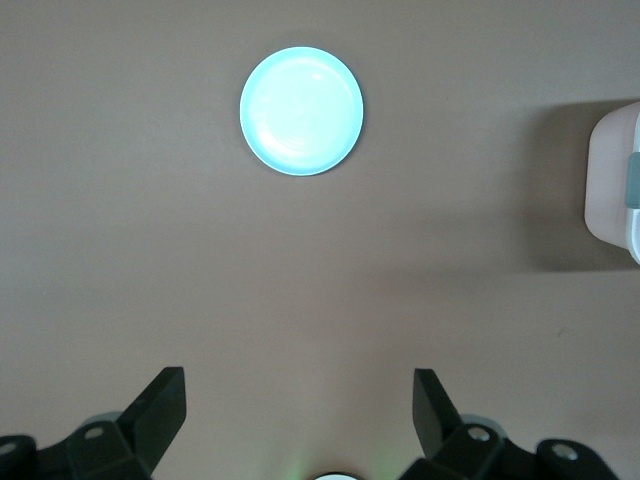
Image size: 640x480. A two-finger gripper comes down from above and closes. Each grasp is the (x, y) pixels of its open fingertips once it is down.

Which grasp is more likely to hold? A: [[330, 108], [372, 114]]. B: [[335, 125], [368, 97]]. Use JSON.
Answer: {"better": "A", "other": "slips"}

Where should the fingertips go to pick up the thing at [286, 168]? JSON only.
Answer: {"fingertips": [[248, 153], [287, 124]]}

